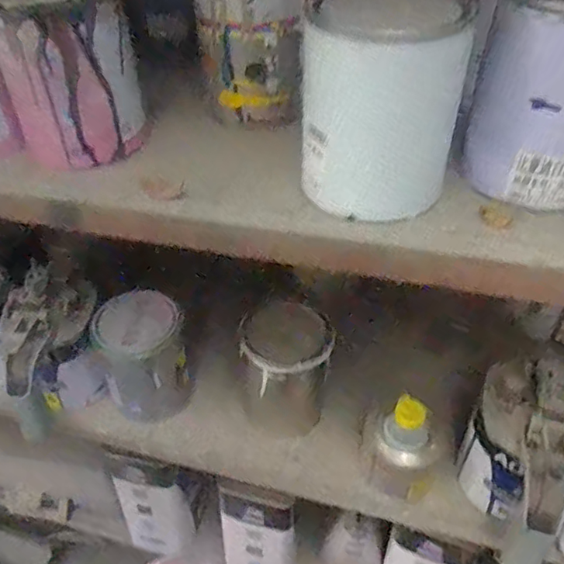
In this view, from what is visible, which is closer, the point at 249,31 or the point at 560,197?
the point at 560,197

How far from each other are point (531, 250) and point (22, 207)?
482mm

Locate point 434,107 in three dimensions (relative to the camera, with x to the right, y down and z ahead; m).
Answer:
(0.098, -0.114, 0.361)

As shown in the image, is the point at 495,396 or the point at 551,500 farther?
the point at 495,396

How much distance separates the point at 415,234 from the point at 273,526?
19.82 inches

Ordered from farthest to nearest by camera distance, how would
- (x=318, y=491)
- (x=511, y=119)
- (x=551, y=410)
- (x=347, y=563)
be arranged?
(x=347, y=563) > (x=318, y=491) > (x=551, y=410) > (x=511, y=119)

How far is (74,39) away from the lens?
384 millimetres

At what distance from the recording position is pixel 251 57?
460mm

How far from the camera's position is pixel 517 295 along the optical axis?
35.4 cm

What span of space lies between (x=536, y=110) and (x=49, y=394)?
1.942 feet

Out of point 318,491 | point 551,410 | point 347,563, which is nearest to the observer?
point 551,410

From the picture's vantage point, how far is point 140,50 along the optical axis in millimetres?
442

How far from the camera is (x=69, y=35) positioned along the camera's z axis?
381 mm

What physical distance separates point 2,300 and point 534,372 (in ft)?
1.921

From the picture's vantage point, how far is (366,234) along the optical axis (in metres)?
0.372

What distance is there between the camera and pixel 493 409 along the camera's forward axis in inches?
20.86

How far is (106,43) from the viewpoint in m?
0.409

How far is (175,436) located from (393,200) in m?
0.437

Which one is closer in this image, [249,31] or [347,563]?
[249,31]

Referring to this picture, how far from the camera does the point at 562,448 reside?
1.553 feet

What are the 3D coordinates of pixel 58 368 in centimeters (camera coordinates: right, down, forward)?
(-26.9, 10.5, 63.5)

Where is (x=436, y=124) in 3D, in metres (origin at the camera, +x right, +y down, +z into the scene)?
(0.103, -0.105, 0.370)

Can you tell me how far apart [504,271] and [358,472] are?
0.341m
